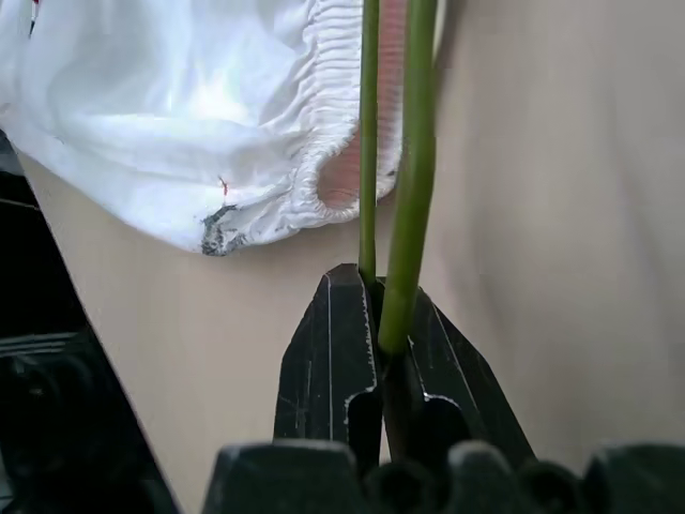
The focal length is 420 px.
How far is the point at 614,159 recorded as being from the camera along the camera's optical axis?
0.114 m

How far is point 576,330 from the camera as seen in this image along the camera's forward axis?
0.116 meters

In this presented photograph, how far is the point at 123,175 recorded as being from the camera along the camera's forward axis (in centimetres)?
21.4

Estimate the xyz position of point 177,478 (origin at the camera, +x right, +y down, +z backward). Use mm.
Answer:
(-75, 105, -197)

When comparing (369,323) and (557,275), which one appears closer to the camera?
(369,323)

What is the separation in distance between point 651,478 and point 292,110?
0.451 feet

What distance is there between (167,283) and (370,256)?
0.479 ft

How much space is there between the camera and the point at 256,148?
0.158 metres

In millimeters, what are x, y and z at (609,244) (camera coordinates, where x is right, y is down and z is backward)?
(74, -3, -113)

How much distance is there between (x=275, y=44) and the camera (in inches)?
6.20

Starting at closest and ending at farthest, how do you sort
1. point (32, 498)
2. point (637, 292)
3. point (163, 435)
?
1. point (637, 292)
2. point (163, 435)
3. point (32, 498)

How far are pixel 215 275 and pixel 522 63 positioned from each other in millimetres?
139

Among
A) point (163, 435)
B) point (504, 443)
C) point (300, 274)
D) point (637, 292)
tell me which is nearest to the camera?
point (504, 443)

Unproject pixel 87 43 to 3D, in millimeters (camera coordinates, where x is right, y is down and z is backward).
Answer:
(-143, -121, -239)

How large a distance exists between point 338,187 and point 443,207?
0.116ft

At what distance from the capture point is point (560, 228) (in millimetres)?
119

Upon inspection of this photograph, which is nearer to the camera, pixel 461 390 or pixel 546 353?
pixel 461 390

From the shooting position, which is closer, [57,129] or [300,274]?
[300,274]

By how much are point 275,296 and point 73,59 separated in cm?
20.2

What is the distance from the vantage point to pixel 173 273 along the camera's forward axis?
0.197 m

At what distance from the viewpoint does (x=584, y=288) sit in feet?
0.380

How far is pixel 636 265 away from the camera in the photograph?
4.35 inches
